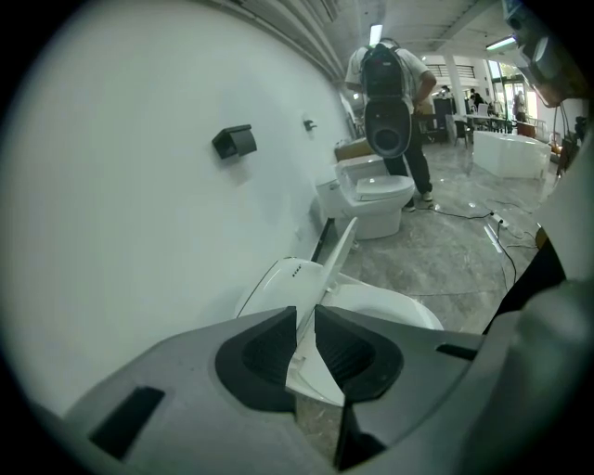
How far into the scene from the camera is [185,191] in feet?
1.342

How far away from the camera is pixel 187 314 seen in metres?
0.384

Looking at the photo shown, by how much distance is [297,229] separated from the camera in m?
1.021

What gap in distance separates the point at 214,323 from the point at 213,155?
0.704 meters

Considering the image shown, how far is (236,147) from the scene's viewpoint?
495mm

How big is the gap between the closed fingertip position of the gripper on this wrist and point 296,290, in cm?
36.6

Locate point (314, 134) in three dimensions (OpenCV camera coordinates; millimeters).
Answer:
(137, -1182, 1417)

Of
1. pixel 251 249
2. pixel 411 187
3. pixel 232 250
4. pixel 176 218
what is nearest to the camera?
pixel 176 218

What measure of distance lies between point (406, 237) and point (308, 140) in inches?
51.64

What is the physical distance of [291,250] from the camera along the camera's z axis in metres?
0.952

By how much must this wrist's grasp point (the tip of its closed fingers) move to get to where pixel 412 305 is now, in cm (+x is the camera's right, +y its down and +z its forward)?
(32.6, 15.5, 22.8)

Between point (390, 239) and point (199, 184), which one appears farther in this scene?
point (390, 239)

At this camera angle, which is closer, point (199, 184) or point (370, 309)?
point (370, 309)

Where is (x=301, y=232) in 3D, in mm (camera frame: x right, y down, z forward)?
(-8, -36, 1067)

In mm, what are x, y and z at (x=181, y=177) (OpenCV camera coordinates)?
(-435, -215, 394)

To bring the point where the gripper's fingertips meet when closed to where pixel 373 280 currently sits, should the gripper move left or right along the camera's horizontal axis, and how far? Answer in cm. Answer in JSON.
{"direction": "right", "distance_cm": 47.9}

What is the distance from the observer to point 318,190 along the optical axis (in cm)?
99.2

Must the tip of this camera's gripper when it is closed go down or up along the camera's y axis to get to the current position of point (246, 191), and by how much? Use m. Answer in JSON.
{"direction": "up", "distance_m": 0.280}

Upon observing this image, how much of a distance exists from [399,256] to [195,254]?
1222mm

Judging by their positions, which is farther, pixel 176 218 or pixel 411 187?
pixel 411 187

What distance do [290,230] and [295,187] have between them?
338 millimetres

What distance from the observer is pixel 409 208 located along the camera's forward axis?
125.0 centimetres

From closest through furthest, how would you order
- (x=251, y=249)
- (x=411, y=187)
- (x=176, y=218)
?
(x=176, y=218), (x=251, y=249), (x=411, y=187)

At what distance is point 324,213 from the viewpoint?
1480 mm

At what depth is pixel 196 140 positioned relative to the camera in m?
0.423

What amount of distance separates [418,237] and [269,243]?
1.156m

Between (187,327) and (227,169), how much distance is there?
66.7 centimetres
